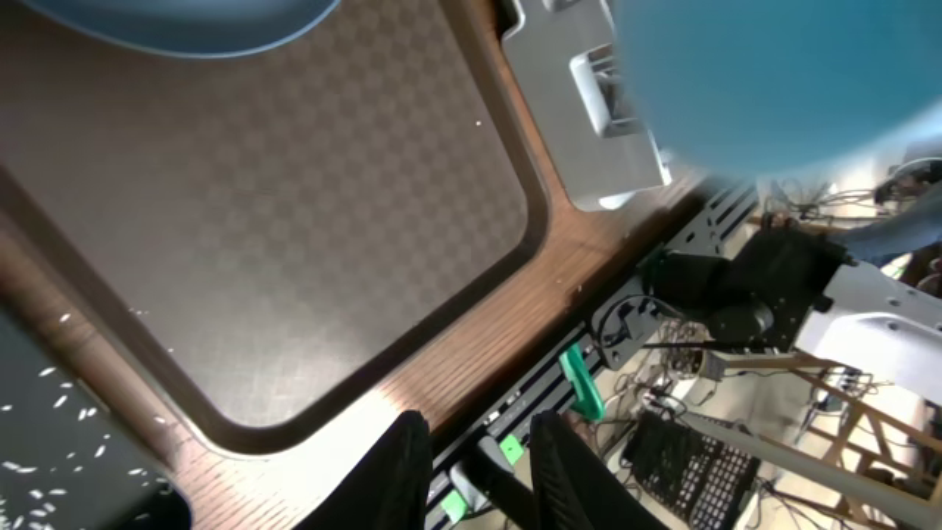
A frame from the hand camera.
Question: is the robot's gripper to the right of the brown serving tray located at (275, 203)? Reply YES or NO.
Answer: YES.

Question: is the robot's gripper to the right of the light-blue cup located at (181, 28)? Reply YES or NO.
Answer: YES.

